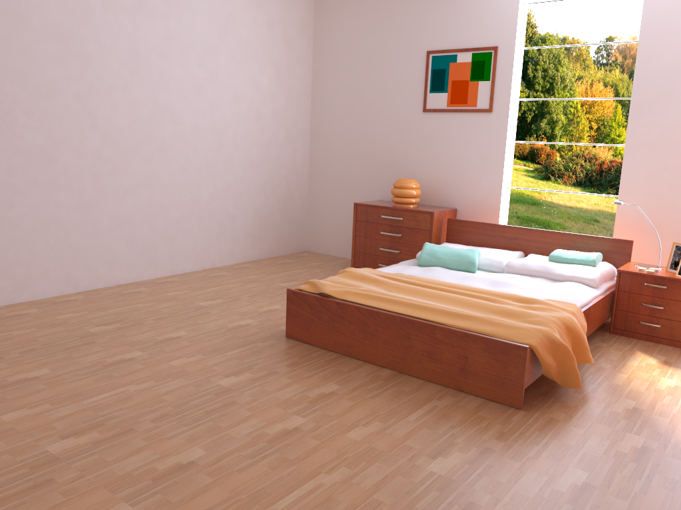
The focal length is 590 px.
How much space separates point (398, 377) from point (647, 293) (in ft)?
5.93

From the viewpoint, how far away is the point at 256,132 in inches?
214

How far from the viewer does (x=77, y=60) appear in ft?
13.2

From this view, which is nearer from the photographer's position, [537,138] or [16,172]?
[16,172]

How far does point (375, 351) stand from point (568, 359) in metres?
0.94

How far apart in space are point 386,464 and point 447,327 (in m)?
0.87

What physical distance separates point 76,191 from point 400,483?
10.5 ft

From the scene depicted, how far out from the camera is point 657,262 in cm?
423

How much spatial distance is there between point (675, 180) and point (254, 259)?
3.56 meters

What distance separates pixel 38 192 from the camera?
3.94 metres

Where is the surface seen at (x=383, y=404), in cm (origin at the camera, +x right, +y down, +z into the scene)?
(19, 67, 264)

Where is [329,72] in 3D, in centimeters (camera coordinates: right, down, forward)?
(-11, -180, 578)

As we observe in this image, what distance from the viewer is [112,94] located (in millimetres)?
4247

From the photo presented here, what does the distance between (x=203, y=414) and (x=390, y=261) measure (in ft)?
9.56

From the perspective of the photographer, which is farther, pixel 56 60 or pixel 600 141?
pixel 600 141

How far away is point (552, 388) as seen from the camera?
9.48 ft

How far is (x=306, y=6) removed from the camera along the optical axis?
5712 millimetres

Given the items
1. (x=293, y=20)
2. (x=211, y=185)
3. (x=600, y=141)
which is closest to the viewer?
(x=211, y=185)

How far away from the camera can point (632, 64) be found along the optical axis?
602cm

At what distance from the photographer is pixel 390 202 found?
5466mm

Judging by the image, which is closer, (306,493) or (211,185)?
(306,493)

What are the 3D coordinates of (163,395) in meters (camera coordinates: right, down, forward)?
(-0.79, 0.63, 2.63)

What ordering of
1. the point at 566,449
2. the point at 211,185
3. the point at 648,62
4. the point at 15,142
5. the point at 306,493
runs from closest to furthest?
the point at 306,493 → the point at 566,449 → the point at 15,142 → the point at 648,62 → the point at 211,185
